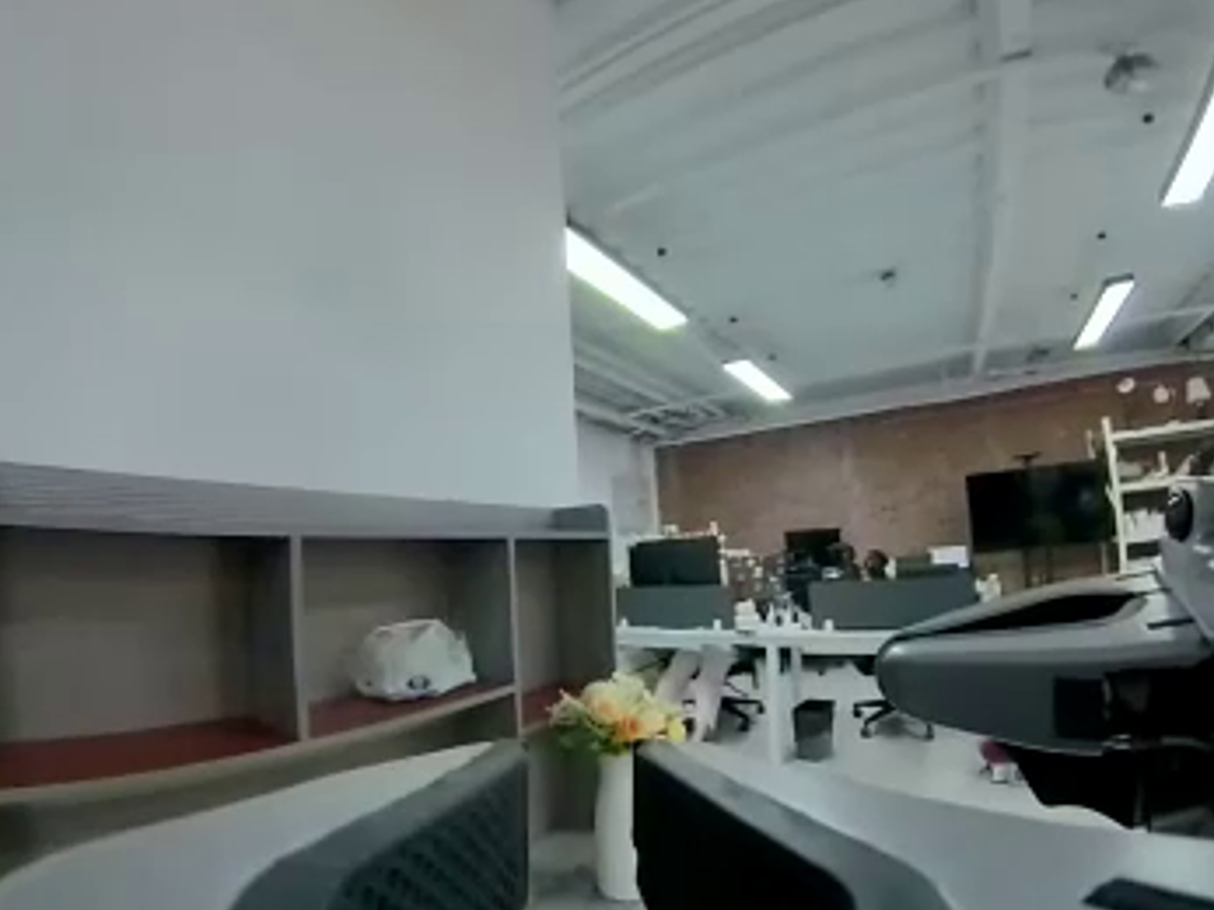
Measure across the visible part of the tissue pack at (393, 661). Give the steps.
Real size ≈ 15.8 cm
Endpoints: (350, 666), (472, 654)
Apparent size = √((472 − 350)² + (666 − 654)²) = 123 px
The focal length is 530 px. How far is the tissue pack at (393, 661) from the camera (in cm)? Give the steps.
Distance from the camera = focal length × real size / apparent size = 530 × 15.8 / 123 = 68.1 cm
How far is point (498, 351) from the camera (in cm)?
93.2
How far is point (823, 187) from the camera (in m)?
2.20
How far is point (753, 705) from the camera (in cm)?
336.3
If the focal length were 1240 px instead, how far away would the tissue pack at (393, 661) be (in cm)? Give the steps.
Distance from the camera = focal length × real size / apparent size = 1240 × 15.8 / 123 = 159.3 cm
